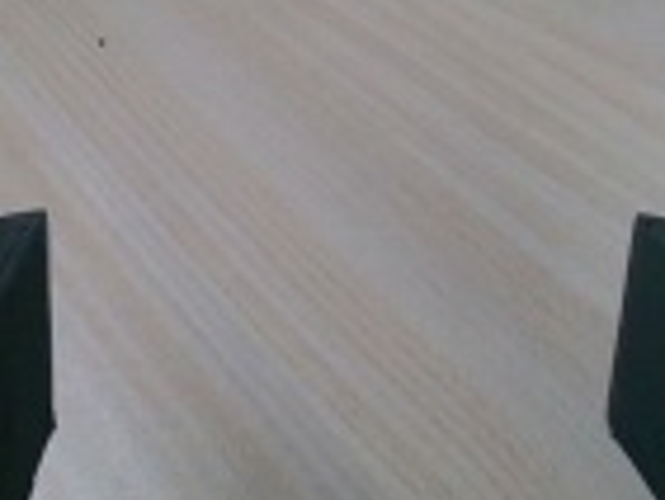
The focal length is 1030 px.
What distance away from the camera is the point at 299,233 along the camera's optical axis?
173mm

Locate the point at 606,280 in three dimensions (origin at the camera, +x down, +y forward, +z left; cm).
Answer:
(0.5, 16.3, -4.2)

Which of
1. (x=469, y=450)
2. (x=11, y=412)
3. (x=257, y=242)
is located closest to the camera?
(x=11, y=412)

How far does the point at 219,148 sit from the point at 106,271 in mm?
31

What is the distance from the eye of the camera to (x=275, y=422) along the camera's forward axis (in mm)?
156

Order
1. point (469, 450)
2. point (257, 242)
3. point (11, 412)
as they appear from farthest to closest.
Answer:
point (257, 242) → point (469, 450) → point (11, 412)

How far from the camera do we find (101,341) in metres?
0.166

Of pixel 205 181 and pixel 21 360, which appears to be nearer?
pixel 21 360

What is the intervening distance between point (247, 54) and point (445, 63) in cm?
3.8

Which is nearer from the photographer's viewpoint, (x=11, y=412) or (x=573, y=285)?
(x=11, y=412)

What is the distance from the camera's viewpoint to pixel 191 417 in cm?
15.8

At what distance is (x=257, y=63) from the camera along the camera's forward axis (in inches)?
7.62

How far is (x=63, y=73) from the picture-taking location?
0.199m

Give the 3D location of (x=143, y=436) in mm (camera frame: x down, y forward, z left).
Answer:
(29, 157, 29)

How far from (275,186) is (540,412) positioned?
5.9 cm

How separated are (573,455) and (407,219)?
0.046 m

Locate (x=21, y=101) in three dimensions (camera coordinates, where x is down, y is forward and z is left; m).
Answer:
(-0.029, 0.196, 0.061)

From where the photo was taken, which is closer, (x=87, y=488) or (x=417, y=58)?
(x=87, y=488)

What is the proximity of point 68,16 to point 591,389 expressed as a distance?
126 mm

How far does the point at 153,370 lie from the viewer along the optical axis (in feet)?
0.534

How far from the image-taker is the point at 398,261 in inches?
6.63

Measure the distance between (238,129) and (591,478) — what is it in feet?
0.278

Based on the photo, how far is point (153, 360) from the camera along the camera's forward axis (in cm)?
16.4
